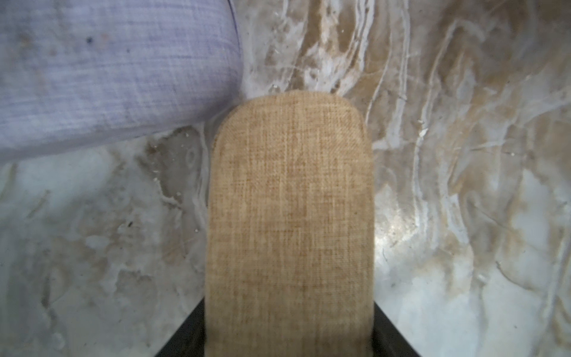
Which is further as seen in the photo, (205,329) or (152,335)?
(152,335)

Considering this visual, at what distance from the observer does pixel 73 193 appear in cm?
10.2

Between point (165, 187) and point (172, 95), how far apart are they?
0.047m

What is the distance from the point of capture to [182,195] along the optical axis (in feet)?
0.327

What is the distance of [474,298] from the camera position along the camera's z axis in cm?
9.4

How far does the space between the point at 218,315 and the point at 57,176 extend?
110mm

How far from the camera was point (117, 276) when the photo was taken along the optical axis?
3.98 inches

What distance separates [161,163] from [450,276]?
14.9 centimetres

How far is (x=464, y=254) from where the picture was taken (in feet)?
0.309

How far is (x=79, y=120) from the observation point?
0.070 meters

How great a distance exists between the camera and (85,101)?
2.66 inches

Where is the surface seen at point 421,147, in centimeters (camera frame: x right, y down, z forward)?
(6.6, -1.7, 9.5)

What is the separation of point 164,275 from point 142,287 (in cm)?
1.3

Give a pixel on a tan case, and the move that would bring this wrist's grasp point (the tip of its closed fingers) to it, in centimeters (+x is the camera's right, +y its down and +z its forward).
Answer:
[290,201], offset (0.3, -4.6, -3.1)

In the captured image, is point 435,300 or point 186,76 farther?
point 435,300

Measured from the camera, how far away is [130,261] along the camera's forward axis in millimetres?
101

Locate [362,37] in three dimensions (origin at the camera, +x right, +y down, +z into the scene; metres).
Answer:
(0.038, -0.066, 0.096)

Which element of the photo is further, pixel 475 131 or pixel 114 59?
pixel 475 131

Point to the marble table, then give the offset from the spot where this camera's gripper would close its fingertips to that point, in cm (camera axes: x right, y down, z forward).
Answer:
[463,185], offset (8.5, -5.1, -0.1)
